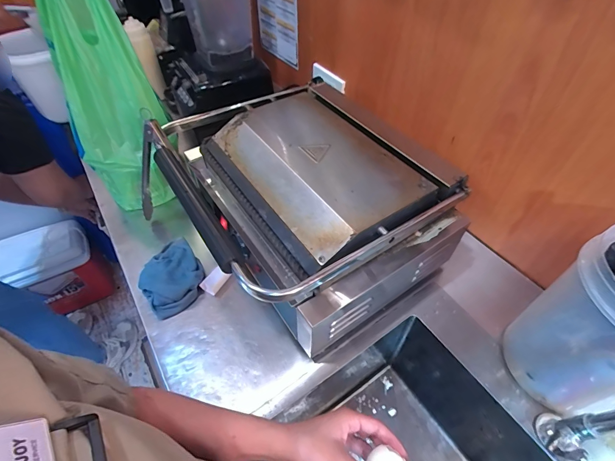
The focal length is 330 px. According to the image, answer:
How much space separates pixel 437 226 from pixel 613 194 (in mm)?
219

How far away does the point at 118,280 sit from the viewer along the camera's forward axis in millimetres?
1569

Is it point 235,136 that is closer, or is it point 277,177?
point 277,177

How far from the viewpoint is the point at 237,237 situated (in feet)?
1.760

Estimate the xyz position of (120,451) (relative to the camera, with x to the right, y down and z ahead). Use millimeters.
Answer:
(-119, 141, 208)

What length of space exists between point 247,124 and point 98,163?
0.956 feet

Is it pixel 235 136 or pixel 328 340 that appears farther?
pixel 235 136

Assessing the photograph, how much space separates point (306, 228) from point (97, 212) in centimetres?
107.0

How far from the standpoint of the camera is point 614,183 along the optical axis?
0.425 metres

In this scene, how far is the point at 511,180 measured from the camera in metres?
0.540

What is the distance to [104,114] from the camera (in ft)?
1.857

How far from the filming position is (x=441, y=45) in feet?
1.781

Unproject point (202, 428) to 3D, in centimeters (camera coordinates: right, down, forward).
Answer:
(-11.1, 21.0, 34.7)

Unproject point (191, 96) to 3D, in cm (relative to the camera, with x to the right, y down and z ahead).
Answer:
(-26.5, -30.6, 74.6)

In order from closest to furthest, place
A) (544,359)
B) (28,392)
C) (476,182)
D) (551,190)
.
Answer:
1. (28,392)
2. (544,359)
3. (551,190)
4. (476,182)

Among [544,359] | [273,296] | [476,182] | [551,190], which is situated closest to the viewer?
[273,296]

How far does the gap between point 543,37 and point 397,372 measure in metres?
0.620

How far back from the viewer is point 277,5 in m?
0.883

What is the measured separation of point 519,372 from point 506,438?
0.684 ft

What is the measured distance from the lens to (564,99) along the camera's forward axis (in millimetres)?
428

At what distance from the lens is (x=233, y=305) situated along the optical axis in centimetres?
55.4

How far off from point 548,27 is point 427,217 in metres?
0.279

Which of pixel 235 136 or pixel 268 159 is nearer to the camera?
pixel 268 159
